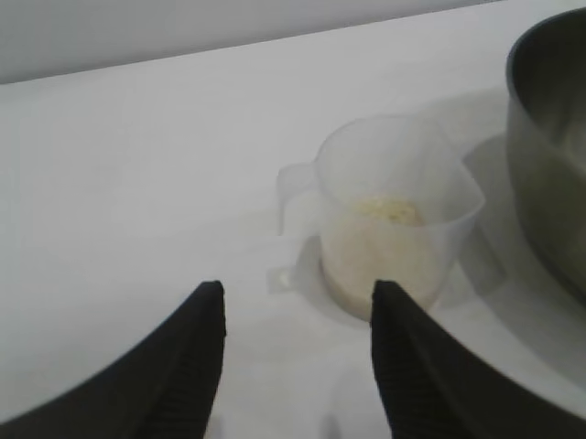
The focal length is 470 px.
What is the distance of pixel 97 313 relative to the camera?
0.753 ft

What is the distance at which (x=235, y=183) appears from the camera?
29.7cm

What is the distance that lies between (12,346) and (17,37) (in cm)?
26.1

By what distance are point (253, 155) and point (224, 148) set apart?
0.069ft

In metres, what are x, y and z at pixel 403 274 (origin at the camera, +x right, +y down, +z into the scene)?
(0.043, 0.028, 0.196)

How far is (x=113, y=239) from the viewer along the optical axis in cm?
26.3

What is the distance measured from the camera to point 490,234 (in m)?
0.267

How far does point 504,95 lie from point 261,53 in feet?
0.675

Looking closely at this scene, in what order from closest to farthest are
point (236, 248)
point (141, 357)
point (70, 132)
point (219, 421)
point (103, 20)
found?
point (141, 357)
point (219, 421)
point (236, 248)
point (70, 132)
point (103, 20)

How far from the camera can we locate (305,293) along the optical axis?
9.37 inches

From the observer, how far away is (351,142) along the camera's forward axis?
0.221 metres

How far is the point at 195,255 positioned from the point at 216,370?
5.78 inches

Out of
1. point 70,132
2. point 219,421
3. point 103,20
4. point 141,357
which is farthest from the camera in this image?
point 103,20

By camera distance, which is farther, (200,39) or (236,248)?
(200,39)

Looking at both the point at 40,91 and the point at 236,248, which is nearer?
the point at 236,248

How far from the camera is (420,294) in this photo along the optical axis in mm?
214

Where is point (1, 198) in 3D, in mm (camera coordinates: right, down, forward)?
(-179, -6, 287)

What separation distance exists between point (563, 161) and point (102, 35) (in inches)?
14.03

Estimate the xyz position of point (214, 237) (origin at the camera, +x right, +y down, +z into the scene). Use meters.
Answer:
(-0.047, 0.017, 0.265)

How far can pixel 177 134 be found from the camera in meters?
0.333

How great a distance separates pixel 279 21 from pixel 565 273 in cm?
33.2

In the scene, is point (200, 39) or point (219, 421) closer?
point (219, 421)

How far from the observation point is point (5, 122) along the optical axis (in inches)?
13.53
